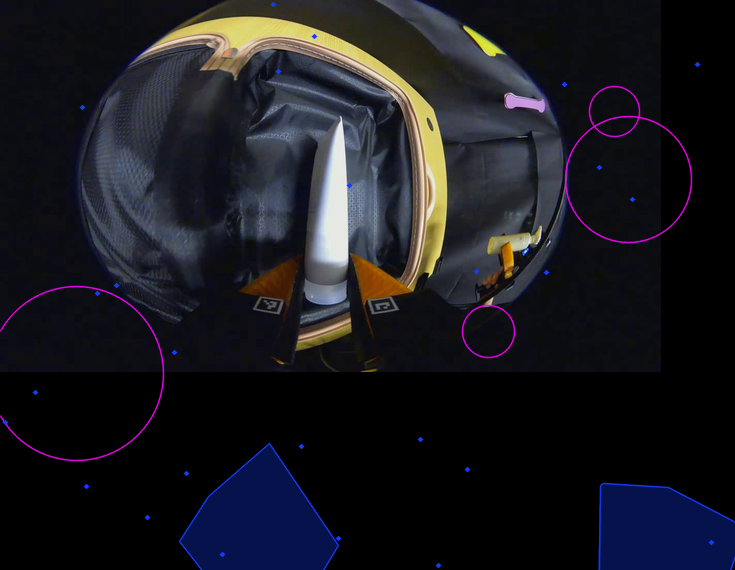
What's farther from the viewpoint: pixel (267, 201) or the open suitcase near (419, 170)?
The open suitcase near (419, 170).
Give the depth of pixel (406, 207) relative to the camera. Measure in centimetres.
19.2 centimetres.
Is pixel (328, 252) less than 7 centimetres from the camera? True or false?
False.
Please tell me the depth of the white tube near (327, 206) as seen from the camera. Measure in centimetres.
11.4 centimetres.
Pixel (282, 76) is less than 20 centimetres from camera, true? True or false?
True.
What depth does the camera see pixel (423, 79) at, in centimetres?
31.1 centimetres.
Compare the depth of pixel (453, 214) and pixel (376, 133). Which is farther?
Pixel (453, 214).
